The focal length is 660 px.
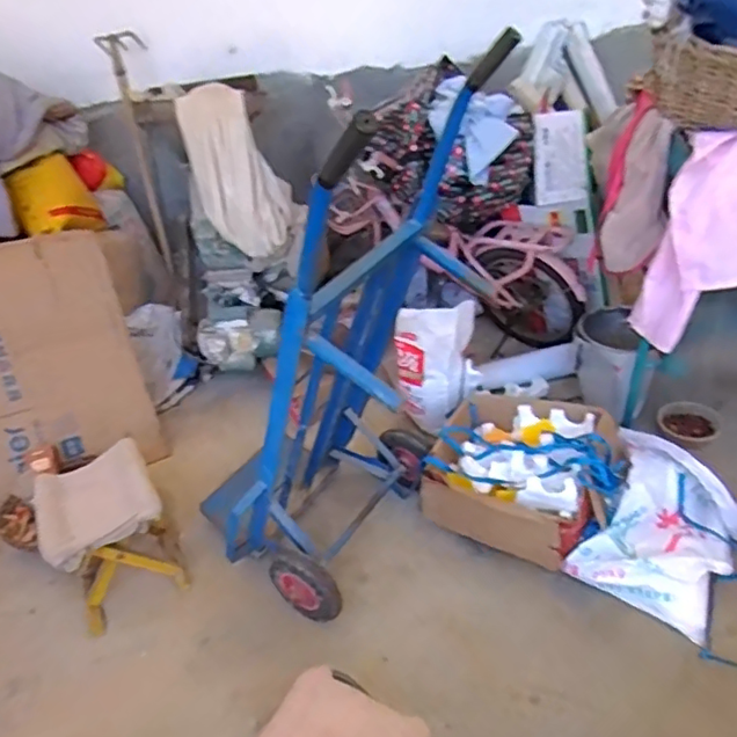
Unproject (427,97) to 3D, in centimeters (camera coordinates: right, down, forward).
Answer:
(18.5, -85.5, 209.0)

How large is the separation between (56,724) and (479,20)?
2.459 m

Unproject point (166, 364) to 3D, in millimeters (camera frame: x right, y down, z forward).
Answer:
(-714, -14, 2338)

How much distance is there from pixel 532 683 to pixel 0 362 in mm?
1683

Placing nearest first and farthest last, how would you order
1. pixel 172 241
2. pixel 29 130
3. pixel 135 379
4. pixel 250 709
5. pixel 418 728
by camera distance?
1. pixel 418 728
2. pixel 250 709
3. pixel 29 130
4. pixel 135 379
5. pixel 172 241

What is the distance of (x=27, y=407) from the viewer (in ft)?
6.482

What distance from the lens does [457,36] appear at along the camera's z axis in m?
2.382

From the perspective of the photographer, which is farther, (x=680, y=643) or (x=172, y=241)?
(x=172, y=241)

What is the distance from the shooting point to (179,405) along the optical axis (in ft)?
7.722

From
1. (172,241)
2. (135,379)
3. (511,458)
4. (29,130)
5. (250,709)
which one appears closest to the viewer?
(250,709)

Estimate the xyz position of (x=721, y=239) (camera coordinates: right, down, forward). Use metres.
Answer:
(0.670, -0.245, 1.256)

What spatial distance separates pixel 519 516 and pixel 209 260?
1.342 meters

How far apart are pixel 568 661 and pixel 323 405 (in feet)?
2.623

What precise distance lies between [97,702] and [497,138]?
1764 millimetres

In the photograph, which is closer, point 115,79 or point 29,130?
point 29,130

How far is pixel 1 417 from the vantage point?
1.956 metres

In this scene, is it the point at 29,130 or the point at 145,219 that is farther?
the point at 145,219

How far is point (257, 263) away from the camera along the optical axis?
2306 millimetres

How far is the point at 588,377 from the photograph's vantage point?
206.3 cm

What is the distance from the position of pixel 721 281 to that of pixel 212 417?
1635mm

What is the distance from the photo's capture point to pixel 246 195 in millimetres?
2020

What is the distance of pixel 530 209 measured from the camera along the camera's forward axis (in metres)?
2.049

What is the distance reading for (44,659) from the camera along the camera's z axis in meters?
1.570
